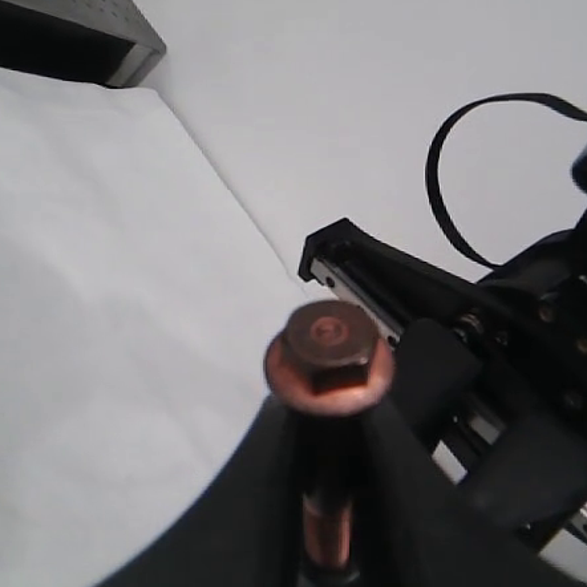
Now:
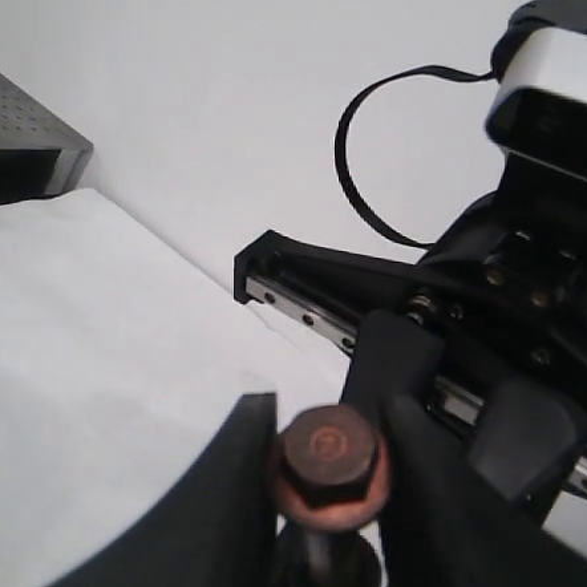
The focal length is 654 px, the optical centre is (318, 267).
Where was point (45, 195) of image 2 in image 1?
[109, 84]
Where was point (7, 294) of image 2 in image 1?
[54, 168]
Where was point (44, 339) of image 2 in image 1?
[80, 221]
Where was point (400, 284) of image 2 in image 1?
moved
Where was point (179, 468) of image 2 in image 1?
[179, 381]
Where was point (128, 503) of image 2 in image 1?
[125, 400]
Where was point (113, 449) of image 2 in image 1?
[122, 345]
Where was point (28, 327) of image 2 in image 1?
[67, 205]
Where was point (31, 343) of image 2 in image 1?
[67, 221]
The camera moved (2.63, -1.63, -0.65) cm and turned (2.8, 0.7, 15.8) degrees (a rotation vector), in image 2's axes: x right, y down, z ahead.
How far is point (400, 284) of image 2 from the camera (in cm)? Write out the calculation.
In image 1: it moved, so can't triangulate
Estimated depth ≈ 18.0 cm
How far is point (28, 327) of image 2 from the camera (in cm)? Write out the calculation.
In image 1: (67, 205)
Lens distortion: small
With the camera's turn undone = (67, 205) rotated by (-2.8, -0.7, -15.8) degrees = (55, 308)
Disparity in x = 55 - 28 = 27 px
Pixels from centre = 55 - 318 = -263 px
Depth = (focal length * move right - pixels from centre * move ahead) / disparity = (654 * 2.63 - (-263) * (-0.65)) / 27 = (1720.02 - 170.95) / 27 = 1549.07 / 27 = 57.4 cm
